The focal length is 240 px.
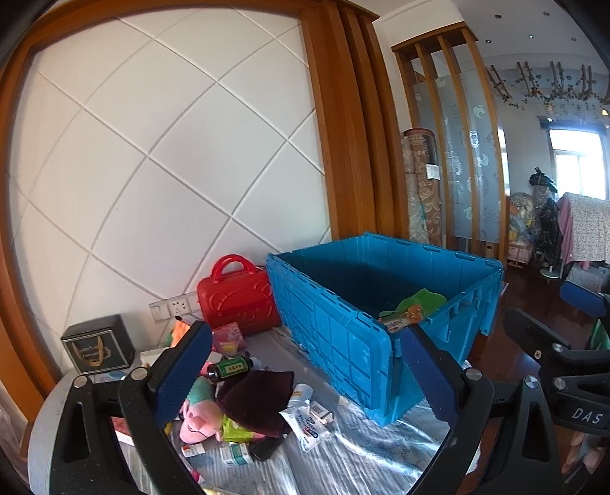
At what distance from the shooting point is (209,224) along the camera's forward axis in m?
0.853

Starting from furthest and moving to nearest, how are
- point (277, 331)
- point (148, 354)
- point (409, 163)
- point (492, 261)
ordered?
1. point (409, 163)
2. point (277, 331)
3. point (148, 354)
4. point (492, 261)

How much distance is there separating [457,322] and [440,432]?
25.8 cm

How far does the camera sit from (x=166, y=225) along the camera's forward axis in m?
0.765

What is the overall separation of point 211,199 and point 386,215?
2.631ft

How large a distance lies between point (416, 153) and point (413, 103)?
517 millimetres

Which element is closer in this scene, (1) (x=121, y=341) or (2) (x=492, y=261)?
(2) (x=492, y=261)

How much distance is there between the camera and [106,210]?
0.629m

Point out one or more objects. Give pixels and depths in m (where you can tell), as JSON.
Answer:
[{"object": "dark box", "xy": [98, 349]}, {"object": "dark maroon cloth", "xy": [258, 401], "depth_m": 0.446}, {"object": "green-labelled can", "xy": [227, 369], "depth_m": 0.502}, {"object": "red toy case", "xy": [237, 300], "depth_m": 0.776}, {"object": "white pouch", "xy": [305, 420], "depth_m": 0.415}, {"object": "pink plush toy", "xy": [197, 416], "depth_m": 0.377}]

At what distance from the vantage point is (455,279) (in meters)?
0.538

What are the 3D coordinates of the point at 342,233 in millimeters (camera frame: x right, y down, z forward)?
(165, -63, 1050)

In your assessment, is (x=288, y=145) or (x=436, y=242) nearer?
(x=288, y=145)

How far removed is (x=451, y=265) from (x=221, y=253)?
79.5 centimetres

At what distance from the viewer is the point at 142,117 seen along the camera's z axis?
0.638 m

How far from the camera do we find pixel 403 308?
651mm

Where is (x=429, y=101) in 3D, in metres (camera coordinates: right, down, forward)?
(0.878, -1.044, 1.278)

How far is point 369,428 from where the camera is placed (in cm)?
39.3

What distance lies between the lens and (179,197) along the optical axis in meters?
0.776
